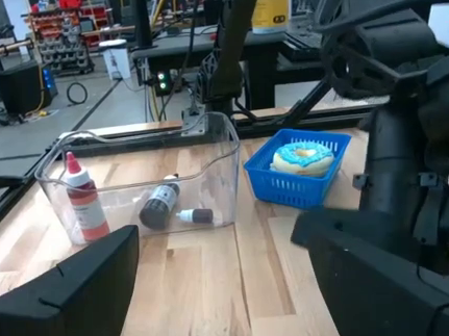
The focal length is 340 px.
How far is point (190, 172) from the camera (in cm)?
59.2
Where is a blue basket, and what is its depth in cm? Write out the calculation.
Location: (298, 190)
Opposite edges: (252, 156), (336, 174)
Span in pixels = sqrt((336 - 252)^2 + (174 - 156)^2) = 86 px
True span ≈ 11.6 cm
Distance = focal length * true span / span in pixels = 340 * 11.6 / 86 = 45.9 cm
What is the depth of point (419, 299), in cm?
6.2
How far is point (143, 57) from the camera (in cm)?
100.6
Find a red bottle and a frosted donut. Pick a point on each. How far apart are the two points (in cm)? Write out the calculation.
Red bottle: at (84, 201), depth ≈ 41.2 cm
Frosted donut: at (302, 158), depth ≈ 45.2 cm
Offset across the image ≈ 28.4 cm
Depth offset = 45.2 - 41.2 = 4.0 cm
Straight-line distance = sqrt(offset across the image^2 + depth offset^2) = sqrt(28.4^2 + 4.0^2) = 28.7 cm
